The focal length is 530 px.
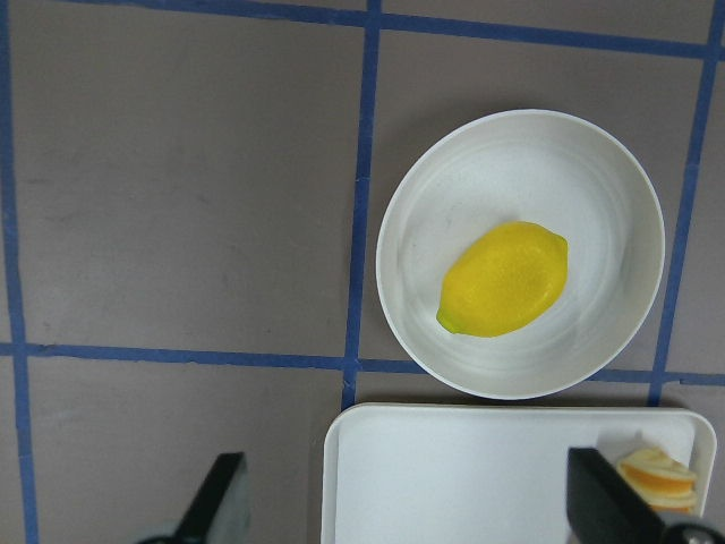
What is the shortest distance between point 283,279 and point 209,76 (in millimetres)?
144

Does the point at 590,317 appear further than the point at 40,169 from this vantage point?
Yes

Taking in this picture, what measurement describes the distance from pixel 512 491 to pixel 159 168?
0.359 m

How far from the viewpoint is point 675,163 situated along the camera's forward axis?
0.373 m

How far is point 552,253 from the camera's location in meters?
0.325

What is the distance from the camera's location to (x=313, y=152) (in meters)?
0.359

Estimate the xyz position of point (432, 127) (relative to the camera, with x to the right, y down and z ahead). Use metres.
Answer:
(0.046, -0.099, 0.360)

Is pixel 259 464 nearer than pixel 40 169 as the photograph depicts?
No

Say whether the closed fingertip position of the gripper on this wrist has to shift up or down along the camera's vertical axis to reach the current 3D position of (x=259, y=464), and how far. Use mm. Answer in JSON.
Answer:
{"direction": "down", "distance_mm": 90}

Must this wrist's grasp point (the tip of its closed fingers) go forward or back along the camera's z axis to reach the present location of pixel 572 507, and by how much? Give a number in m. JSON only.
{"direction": "back", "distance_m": 0.018}

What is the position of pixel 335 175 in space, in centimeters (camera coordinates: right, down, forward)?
(-2.0, -6.7, 36.3)

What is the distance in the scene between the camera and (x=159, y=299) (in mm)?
375

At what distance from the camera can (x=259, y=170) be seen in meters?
0.360

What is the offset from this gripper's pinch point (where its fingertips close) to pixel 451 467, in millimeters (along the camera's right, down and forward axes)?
(56, 95, 251)

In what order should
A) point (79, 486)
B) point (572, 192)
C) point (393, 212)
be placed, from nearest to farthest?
point (393, 212) < point (572, 192) < point (79, 486)

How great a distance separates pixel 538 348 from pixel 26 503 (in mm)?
407

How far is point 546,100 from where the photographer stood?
360 millimetres

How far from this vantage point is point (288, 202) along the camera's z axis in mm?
365

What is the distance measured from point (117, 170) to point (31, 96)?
0.070 m

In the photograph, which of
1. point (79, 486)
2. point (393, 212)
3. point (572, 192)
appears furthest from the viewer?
point (79, 486)

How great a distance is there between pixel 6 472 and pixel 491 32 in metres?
0.474

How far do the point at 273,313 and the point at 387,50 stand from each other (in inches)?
7.75

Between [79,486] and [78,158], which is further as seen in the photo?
[79,486]

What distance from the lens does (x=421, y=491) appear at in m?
0.414

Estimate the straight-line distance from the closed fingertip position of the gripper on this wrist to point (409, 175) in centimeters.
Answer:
21.4

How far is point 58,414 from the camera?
0.388 m

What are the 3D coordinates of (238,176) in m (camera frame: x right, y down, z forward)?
(-0.086, -0.065, 0.360)
